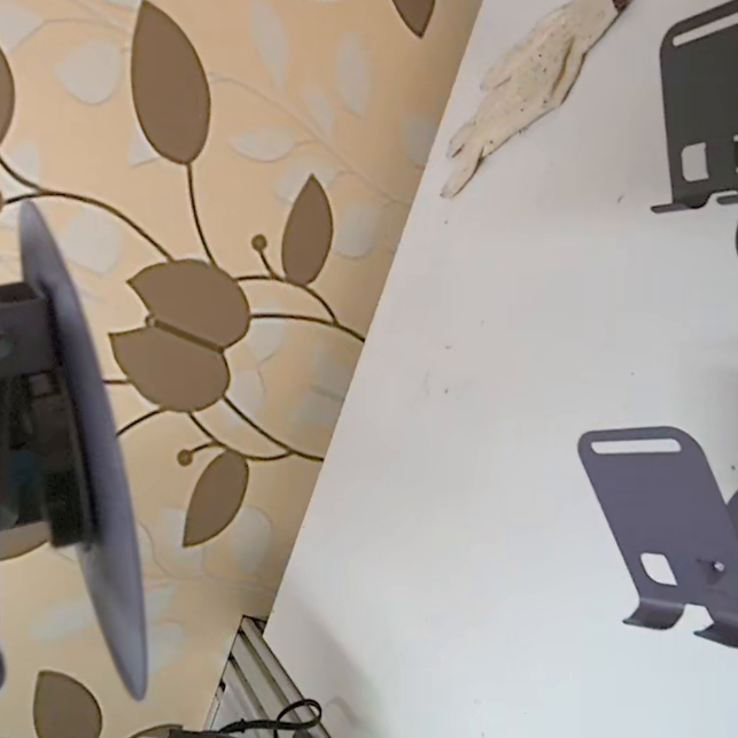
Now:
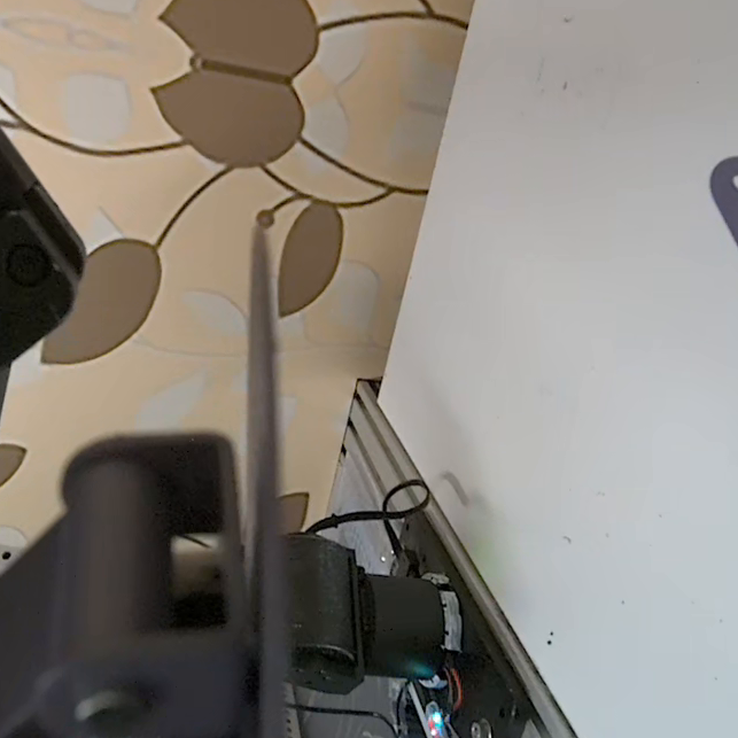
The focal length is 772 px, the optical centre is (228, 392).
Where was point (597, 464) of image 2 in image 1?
[473, 675]
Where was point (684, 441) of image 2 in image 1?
[541, 652]
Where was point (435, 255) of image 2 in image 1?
[331, 508]
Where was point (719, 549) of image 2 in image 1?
[569, 733]
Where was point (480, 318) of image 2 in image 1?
[372, 560]
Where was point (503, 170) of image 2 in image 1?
[395, 446]
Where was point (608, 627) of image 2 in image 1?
out of view
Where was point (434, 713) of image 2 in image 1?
out of view
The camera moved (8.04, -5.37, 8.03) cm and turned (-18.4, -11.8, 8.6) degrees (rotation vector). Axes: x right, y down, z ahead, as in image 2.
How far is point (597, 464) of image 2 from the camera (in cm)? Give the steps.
In image 1: (473, 675)
Lens distortion: small, but non-square pixels can throw off triangulation
Depth ≈ 38.6 cm
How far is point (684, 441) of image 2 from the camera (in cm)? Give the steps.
In image 1: (541, 652)
Lens distortion: small, but non-square pixels can throw off triangulation
Depth ≈ 33.1 cm
